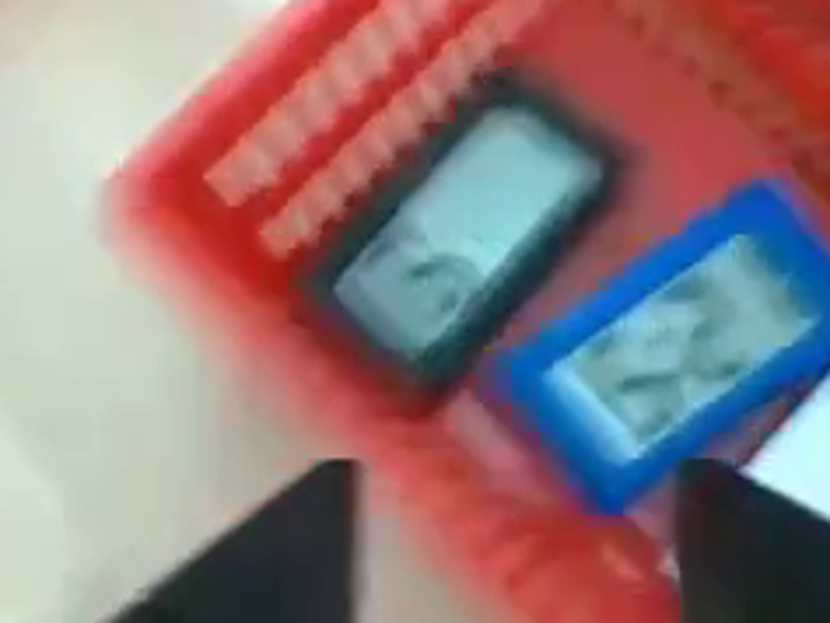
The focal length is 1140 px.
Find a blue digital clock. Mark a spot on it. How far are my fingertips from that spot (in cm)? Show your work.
Where the fingertips would meet: pixel (517, 501), depth ≈ 10.9 cm
Blue digital clock: pixel (730, 316), depth ≈ 20.3 cm
Forward = object depth - fingertip depth = 20.3 - 10.9 = 9.4 cm
Right of the fingertips ≈ 4.7 cm
Down from the fingertips ≈ -1.7 cm
Total distance = √(forward² + right² + down²) = √(9.4² + 4.7² + (-1.7)²) = 10.6 cm
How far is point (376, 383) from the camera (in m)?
0.21
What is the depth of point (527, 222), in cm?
21.1
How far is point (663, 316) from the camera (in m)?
0.20
